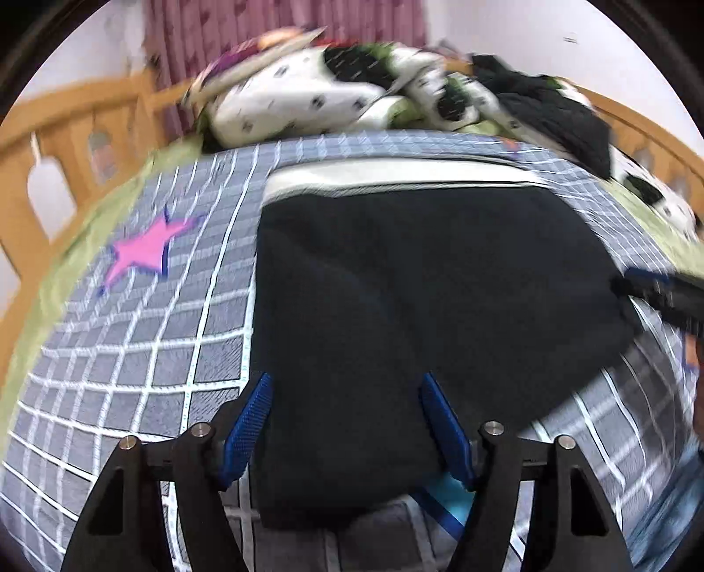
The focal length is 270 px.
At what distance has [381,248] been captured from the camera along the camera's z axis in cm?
17.8

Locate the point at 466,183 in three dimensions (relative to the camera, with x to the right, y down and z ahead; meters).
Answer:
(0.110, -0.113, 0.214)

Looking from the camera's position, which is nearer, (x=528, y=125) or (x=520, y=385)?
(x=520, y=385)

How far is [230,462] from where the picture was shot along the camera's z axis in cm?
6.5

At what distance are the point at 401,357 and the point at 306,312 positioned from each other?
5.6cm

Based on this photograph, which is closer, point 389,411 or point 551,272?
point 389,411

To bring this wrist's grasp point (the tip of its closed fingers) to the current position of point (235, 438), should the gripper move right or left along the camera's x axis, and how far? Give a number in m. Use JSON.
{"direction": "left", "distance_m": 0.034}

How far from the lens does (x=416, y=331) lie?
14.0 centimetres

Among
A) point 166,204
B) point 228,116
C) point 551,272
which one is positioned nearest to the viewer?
point 551,272

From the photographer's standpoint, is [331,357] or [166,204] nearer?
[331,357]

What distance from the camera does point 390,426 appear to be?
4.17 inches

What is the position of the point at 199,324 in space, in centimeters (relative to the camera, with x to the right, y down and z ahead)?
(-11.3, 1.4, 18.6)

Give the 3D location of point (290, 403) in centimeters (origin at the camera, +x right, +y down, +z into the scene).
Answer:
(-2.6, 4.5, 11.7)

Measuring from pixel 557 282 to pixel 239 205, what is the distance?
35.0 cm

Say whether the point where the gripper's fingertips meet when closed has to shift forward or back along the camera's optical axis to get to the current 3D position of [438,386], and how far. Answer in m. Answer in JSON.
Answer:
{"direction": "back", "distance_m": 0.030}

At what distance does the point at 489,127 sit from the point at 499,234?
2.247 ft

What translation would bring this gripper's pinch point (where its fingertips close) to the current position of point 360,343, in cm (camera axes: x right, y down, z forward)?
(0.7, -1.6, 0.3)

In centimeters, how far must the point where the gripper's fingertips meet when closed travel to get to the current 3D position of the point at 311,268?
7.2

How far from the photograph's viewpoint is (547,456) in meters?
0.06

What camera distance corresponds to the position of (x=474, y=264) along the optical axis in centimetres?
16.5

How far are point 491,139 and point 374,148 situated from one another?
11.97 inches

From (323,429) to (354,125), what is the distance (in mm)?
595

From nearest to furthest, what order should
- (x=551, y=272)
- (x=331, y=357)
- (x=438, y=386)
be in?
(x=438, y=386) → (x=331, y=357) → (x=551, y=272)

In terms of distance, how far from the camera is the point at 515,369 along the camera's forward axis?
0.398ft

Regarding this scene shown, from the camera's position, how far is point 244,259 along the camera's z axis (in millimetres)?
235

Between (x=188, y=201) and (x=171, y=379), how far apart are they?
318 mm

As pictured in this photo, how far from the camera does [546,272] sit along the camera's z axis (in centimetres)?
15.4
